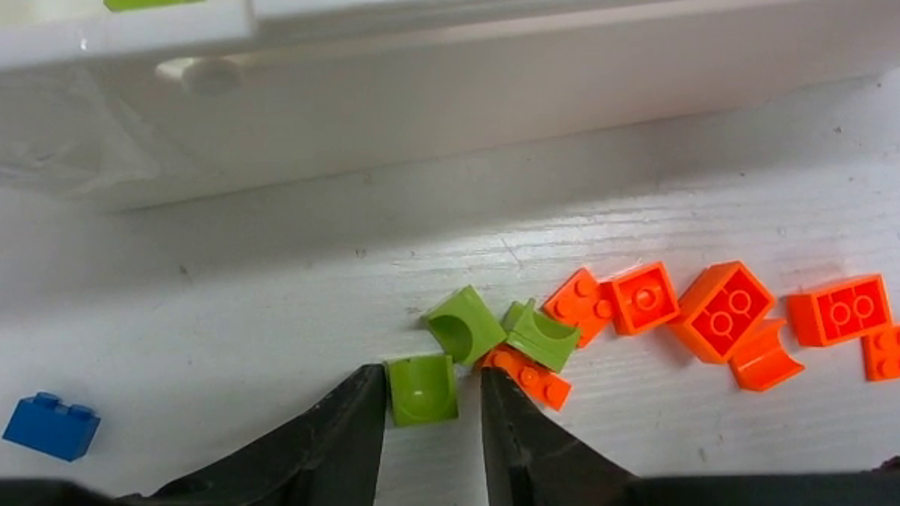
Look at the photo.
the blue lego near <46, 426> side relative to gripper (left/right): Left
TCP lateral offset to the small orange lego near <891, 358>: Right 5.4 inches
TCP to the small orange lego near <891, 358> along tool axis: 0.8 inches
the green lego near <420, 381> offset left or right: Left 0.2 inches
